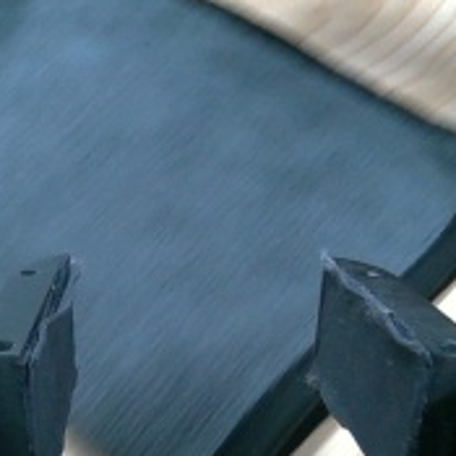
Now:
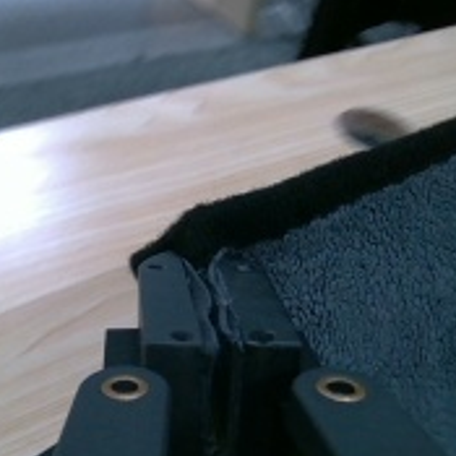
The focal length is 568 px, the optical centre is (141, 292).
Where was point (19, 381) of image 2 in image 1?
out of view
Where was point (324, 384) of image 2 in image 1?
on the gripper
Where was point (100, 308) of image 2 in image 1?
out of view
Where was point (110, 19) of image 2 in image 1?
out of view
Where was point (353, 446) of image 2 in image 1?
on the gripper
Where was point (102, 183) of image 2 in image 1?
out of view
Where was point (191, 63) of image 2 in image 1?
out of view
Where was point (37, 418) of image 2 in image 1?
out of view
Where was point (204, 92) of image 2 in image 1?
out of view
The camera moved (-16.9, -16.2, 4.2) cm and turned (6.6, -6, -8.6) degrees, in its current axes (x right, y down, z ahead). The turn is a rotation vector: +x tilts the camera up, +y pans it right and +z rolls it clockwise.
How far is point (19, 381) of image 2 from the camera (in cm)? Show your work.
Match in image 1: out of view, so can't triangulate
Depth: about 22.3 cm
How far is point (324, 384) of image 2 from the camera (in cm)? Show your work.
Match in image 1: it moves with the camera, so can't triangulate
Depth: about 7.4 cm
